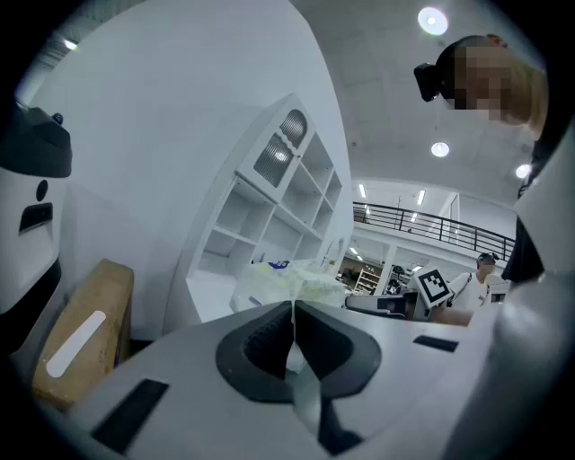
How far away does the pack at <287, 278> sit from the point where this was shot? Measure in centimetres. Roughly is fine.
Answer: The pack at <287, 278> sits about 12 centimetres away.
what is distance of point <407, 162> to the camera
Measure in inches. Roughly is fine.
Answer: 147 inches, roughly.
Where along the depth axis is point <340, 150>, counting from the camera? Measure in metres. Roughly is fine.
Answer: It's roughly 1.63 metres from the lens.
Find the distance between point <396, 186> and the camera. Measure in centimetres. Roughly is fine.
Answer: It's roughly 438 centimetres from the lens.
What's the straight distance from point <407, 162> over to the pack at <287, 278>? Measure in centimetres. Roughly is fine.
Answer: Somewhere around 624 centimetres.
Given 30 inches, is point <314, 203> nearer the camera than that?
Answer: nope
